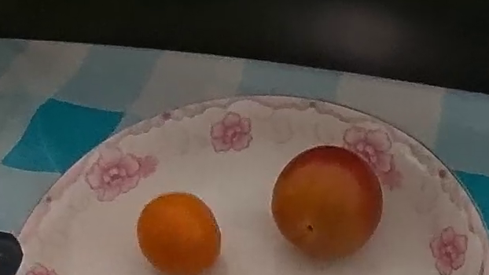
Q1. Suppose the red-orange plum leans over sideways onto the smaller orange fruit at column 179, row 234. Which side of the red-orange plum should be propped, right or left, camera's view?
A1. Left

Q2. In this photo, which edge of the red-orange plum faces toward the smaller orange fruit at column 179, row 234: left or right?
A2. Left

